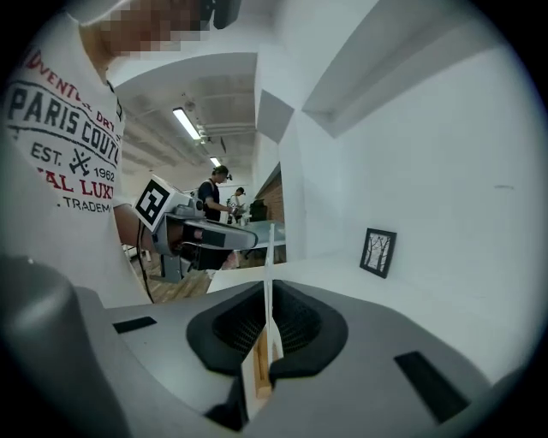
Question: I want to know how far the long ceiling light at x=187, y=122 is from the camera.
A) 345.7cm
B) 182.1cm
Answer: B) 182.1cm

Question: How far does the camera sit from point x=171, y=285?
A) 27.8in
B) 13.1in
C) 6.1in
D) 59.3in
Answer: D) 59.3in

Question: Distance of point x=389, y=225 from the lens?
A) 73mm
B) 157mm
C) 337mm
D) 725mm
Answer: C) 337mm

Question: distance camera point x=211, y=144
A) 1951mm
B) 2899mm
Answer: B) 2899mm

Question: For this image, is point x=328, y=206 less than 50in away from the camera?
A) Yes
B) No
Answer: A) Yes

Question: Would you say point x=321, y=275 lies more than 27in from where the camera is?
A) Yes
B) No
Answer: B) No

